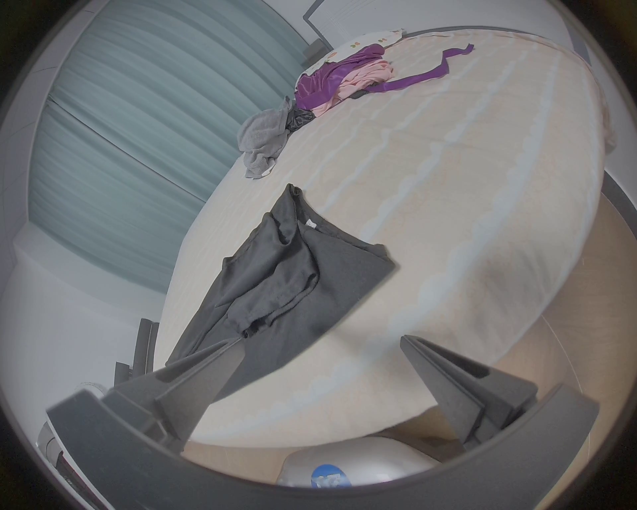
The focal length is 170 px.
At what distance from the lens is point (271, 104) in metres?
1.147

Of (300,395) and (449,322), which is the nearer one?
(449,322)

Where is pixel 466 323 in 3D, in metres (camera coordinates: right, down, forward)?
(0.089, 0.041, 0.079)

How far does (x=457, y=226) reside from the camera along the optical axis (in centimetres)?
10.0

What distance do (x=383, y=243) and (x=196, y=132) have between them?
173.8cm

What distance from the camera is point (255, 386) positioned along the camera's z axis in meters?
0.149

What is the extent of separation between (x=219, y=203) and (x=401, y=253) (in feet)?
2.657

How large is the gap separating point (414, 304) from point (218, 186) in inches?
52.94

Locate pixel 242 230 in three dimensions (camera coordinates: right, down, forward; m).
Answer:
(-0.162, -0.052, 0.348)

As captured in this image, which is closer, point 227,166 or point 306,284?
point 306,284

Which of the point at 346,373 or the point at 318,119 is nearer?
the point at 346,373

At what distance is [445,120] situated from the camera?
5.40 inches

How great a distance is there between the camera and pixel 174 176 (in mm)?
1200

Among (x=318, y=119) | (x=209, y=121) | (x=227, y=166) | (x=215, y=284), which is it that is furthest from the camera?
(x=227, y=166)

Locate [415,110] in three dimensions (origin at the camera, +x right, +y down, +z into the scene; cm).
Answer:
(13.6, -20.0, 17.3)

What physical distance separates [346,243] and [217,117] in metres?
1.672

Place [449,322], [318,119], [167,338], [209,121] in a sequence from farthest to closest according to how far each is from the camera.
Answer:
[209,121] → [167,338] → [318,119] → [449,322]

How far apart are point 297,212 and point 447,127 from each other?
0.685 ft

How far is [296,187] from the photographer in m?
0.254

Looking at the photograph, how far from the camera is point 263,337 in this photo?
169 mm

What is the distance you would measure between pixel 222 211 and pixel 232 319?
49.8 cm

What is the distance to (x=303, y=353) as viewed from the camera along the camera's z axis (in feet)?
0.444

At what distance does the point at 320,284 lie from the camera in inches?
6.08
